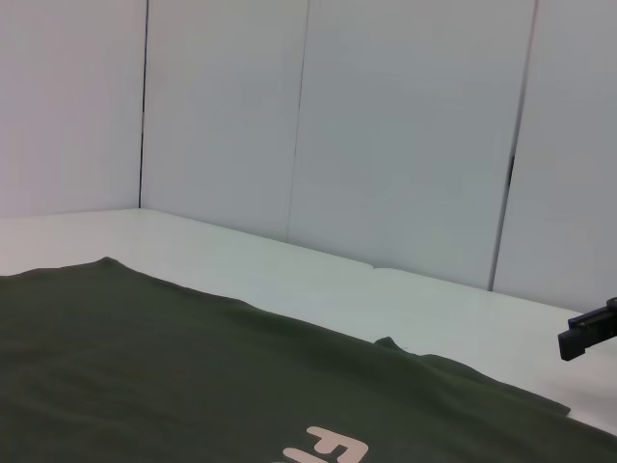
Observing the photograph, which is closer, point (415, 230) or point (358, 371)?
point (358, 371)

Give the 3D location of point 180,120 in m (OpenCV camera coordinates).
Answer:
(-0.238, -0.226, 1.160)

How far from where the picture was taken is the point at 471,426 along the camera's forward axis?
0.433 m

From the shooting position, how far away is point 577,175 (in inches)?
30.93

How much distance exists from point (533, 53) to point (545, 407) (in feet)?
1.675

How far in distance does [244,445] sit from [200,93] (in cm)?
85.5

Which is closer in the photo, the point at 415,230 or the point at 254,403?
the point at 254,403

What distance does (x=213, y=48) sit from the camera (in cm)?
109.6

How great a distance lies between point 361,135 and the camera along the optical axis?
0.955m

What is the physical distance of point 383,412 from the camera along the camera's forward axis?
440 mm

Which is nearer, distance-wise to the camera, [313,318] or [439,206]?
[313,318]

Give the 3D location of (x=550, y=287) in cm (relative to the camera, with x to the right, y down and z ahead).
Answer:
(34.4, 7.3, 82.0)

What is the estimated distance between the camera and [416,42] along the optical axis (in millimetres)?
887

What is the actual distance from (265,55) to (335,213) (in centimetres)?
30.8

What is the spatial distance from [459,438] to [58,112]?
0.899 metres

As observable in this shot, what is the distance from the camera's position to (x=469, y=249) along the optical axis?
87.8 centimetres

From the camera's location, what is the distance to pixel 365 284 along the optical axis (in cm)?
83.0

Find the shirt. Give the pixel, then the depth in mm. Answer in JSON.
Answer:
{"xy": [146, 377], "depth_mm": 473}
